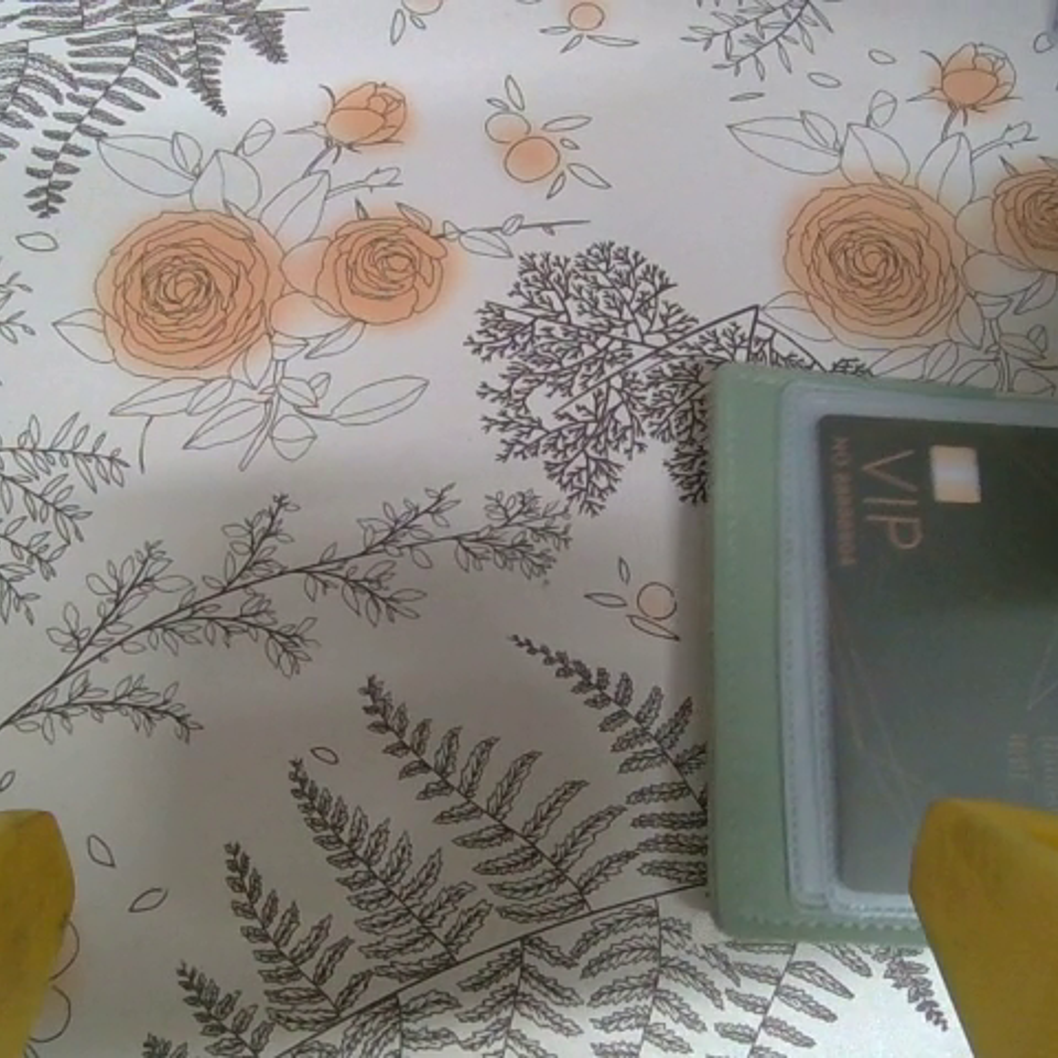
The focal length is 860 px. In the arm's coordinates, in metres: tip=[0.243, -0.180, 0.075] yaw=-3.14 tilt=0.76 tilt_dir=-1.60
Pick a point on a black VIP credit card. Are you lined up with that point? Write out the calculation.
Black VIP credit card: pixel (975, 629)
Spot straight below the gripper: (478, 827)
Error right in the image ≈ 0.091 m
Error up in the image ≈ 0.034 m
Image right, in the arm's axes = (cos(yaw), sin(yaw)) = (cos(-3.14), sin(-3.14)) = (-1.000, -0.002)
Image up, in the arm's axes = (-sin(yaw), cos(yaw)) = (0.002, -1.000)
Move = error right × image right + error up × image up = 0.091 × (-1.000, -0.002) + 0.034 × (0.002, -1.000) = (-0.091, -0.034) m
Target = tip + move = (0.243, -0.180) + (-0.091, -0.034) = (0.152, -0.214) m
Length of the move = √((-0.091)² + (-0.034)²) = 0.097 m
Lined up (within 0.02 m)? 0.097 ≥ 0.02, so no
